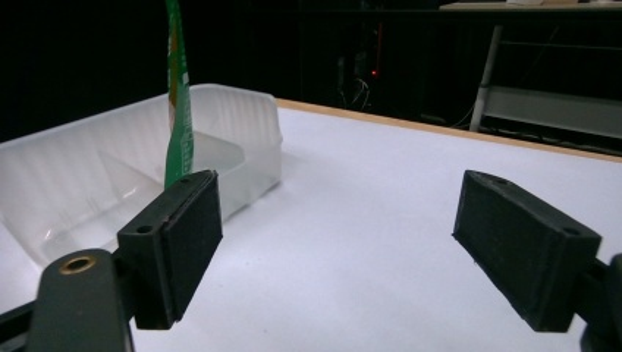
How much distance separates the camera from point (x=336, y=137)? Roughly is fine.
Approximately 0.45m.
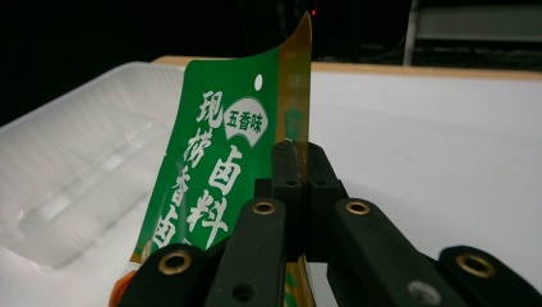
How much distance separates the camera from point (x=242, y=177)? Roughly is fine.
Approximately 0.16m.
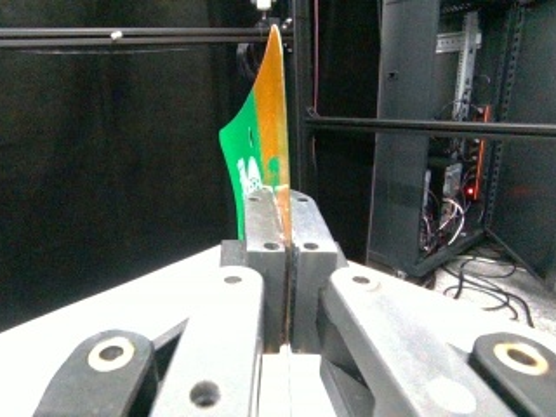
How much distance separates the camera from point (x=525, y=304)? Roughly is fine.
Approximately 1.54m.
